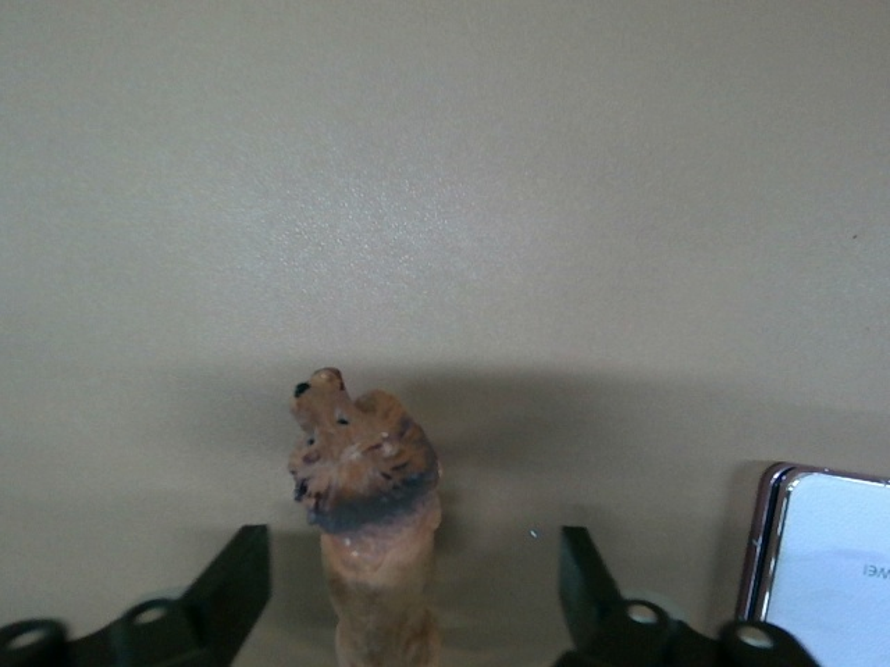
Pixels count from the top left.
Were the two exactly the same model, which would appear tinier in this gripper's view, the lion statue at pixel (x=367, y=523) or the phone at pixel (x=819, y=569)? the phone
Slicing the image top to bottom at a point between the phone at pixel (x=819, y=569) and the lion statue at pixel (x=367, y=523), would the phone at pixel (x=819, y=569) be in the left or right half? right
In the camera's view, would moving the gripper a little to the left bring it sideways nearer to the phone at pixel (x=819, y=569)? no
